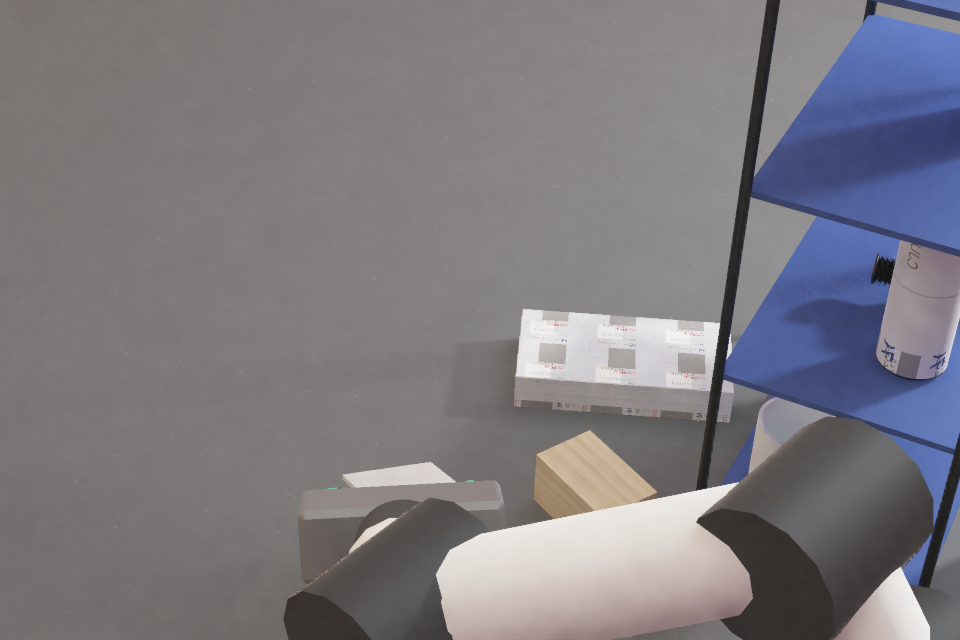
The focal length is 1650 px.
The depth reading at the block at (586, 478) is 1.31m.
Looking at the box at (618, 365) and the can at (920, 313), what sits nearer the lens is the can.
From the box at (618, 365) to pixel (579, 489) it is 0.18m.
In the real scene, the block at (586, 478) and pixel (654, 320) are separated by 0.24m, point to point.
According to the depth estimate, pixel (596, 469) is 1.32m from the camera.
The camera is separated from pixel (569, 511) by 1.31m.
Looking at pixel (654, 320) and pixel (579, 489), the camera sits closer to pixel (579, 489).
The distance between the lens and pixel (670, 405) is 1.43m.
